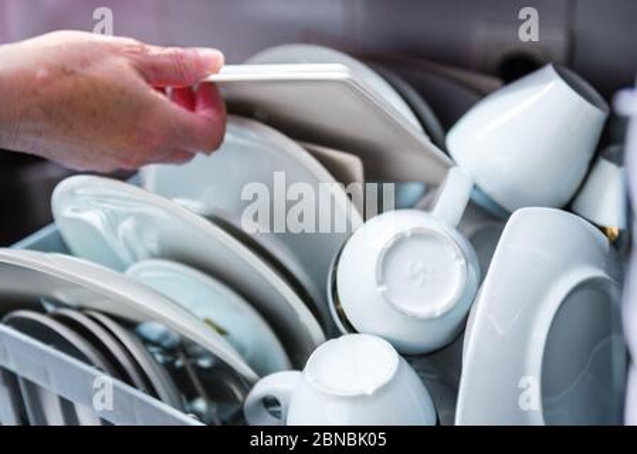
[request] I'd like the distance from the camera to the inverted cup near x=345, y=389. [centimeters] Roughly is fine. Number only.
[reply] 65
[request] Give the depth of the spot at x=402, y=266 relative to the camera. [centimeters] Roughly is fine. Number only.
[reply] 70
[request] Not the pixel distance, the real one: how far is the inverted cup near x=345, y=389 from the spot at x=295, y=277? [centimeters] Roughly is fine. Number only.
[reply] 14
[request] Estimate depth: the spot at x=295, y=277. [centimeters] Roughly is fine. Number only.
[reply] 78
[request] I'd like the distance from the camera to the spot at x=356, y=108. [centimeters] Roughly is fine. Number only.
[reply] 76
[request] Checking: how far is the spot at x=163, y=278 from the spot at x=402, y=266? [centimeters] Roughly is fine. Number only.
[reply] 18
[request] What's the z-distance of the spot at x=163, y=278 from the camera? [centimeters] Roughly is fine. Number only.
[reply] 79
